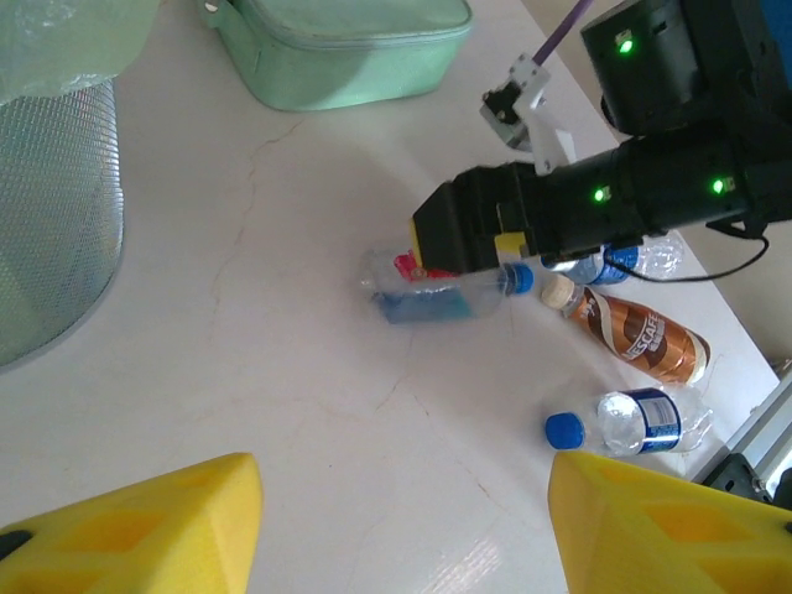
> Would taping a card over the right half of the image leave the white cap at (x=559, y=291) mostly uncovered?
no
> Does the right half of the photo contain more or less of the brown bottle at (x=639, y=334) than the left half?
more
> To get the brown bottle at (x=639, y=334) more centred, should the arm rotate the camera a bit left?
no
